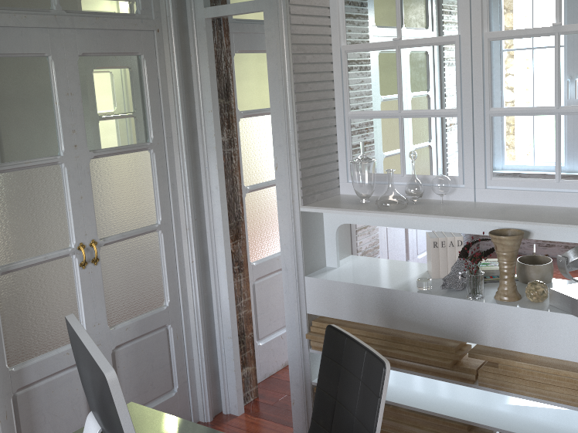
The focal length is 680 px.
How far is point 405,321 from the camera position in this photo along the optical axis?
305 centimetres

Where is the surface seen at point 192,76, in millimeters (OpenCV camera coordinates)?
(-492, -721, 3502)

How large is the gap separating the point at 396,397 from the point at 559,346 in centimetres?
86

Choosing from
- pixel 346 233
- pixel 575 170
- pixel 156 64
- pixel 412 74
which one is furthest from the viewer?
pixel 346 233

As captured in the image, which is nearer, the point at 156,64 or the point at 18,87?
the point at 18,87

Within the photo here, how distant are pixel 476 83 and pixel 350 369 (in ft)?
4.61

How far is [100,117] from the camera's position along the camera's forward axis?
3.17m

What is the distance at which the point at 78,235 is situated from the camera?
311cm

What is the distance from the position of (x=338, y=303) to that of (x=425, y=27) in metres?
1.35

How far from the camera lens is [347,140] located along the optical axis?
343 centimetres

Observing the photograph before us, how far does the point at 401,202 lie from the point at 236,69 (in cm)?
141

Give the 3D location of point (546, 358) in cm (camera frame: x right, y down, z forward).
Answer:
(105, 58, 276)

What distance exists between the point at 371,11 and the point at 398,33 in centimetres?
19

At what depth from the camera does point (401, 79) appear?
10.5ft

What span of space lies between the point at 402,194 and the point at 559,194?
75 cm

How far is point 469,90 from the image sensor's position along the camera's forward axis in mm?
2985

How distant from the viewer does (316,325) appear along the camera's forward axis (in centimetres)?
338

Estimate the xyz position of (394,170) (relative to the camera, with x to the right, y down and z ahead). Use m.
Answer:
(0.47, -0.20, 3.02)

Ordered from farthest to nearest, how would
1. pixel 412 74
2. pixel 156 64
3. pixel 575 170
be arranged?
1. pixel 156 64
2. pixel 412 74
3. pixel 575 170

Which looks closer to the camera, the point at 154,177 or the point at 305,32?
the point at 305,32

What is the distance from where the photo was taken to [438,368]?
298 cm

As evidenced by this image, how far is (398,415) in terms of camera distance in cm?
319

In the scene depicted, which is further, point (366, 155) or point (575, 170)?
point (366, 155)
